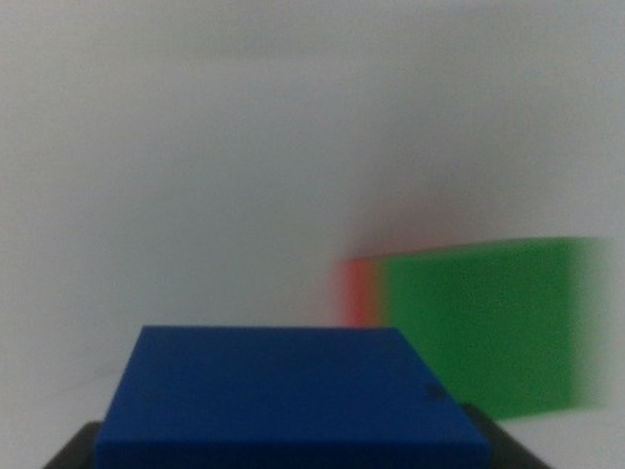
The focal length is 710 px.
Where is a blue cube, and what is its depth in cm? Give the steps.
Location: (292, 452)
Edge pixels: (95, 447), (486, 447)
Size in pixels = 486 - 95 = 391 px
Actual size ≈ 5.5 cm
Distance = focal length * actual size / size in pixels = 710 * 5.5 / 391 = 10.0 cm
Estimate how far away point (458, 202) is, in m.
0.30
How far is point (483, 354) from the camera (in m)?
0.20
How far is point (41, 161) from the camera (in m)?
0.28
